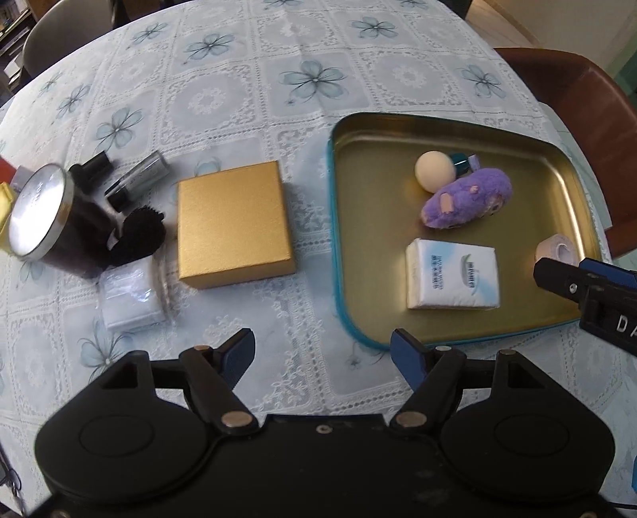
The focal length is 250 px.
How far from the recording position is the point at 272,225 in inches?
6.89

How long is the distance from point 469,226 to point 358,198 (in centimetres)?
11.7

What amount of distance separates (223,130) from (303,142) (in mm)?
84

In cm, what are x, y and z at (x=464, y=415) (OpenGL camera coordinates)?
(4.1, -4.2, -5.1)

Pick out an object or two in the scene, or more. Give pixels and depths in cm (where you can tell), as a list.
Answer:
- pink tape roll (555, 249)
- purple plush toy (465, 196): 19.1 cm
- gold box (232, 229): 17.3 cm
- beige sponge ball (434, 171): 21.1 cm
- silver lid (48, 222)
- white cotton pad pack (129, 297): 17.9 cm

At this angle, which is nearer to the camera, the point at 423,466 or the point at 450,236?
the point at 423,466

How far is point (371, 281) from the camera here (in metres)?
0.20

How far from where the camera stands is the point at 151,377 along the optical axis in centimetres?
6.6

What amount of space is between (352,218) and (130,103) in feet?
1.13

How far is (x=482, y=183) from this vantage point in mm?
188

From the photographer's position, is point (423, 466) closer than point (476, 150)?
Yes

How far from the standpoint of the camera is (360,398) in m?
0.18

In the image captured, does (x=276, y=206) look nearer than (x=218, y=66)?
Yes

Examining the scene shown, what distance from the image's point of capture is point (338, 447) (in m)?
0.05

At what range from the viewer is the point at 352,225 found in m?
0.22

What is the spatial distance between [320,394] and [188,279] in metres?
0.13

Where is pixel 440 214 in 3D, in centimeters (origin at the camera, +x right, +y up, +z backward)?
(11.0, 4.4, -20.1)

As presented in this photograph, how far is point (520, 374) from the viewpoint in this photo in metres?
0.07
